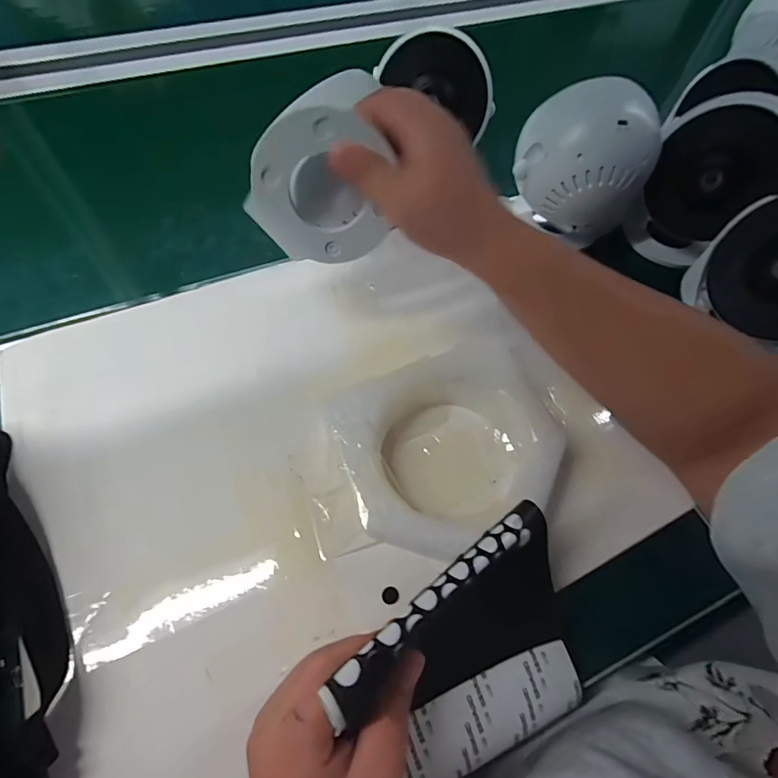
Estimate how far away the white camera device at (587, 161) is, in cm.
39.3
